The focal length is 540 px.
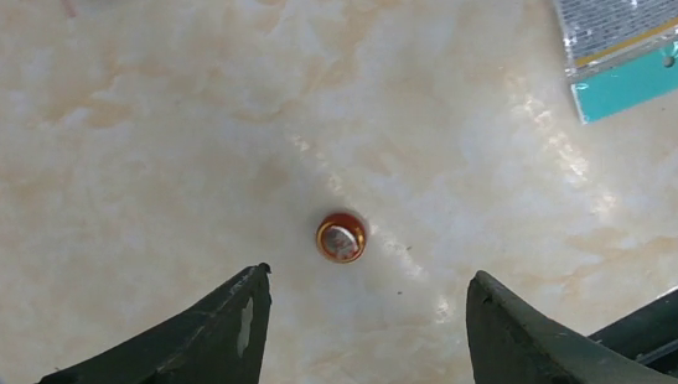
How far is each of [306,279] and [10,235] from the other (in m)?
0.183

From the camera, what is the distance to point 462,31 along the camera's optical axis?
0.236 metres

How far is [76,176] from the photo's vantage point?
30.2 cm

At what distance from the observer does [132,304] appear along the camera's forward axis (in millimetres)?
326

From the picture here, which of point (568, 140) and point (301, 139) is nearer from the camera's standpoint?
point (568, 140)

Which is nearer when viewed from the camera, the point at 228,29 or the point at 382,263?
the point at 228,29

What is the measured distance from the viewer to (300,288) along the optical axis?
0.298 metres

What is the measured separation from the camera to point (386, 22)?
0.241 meters

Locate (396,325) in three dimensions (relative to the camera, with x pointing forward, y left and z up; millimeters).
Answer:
(294, -32, -74)

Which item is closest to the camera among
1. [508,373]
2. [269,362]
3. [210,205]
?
[508,373]

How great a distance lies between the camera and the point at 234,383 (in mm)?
112

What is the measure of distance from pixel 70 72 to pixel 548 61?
23.4 centimetres

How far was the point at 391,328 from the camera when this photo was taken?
0.296m

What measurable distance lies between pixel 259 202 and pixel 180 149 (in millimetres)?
49

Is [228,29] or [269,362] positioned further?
[269,362]

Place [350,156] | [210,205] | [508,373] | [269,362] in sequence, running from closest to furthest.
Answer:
[508,373]
[350,156]
[210,205]
[269,362]

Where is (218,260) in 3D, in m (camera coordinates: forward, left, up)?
(0.303, 0.067, -0.039)

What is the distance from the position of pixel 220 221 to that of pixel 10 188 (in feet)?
0.415

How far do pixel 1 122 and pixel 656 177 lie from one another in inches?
13.24

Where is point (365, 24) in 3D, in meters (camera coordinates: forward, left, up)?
(0.243, -0.012, 0.075)

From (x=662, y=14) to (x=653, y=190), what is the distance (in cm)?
7.9

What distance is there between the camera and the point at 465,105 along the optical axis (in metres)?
0.246

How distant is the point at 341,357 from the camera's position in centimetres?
30.9
